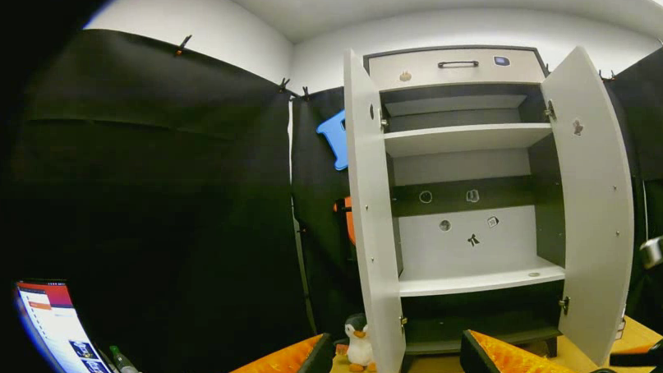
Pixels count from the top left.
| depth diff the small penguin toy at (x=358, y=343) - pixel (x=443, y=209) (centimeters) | -16.0 |
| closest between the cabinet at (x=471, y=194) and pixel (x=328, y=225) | cabinet at (x=471, y=194) |
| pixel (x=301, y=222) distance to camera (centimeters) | 124.6 |
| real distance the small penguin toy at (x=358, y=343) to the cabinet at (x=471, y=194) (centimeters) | 64.1 |
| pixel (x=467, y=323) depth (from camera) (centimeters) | 57.8 |
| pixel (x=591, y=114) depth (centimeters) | 28.4 |
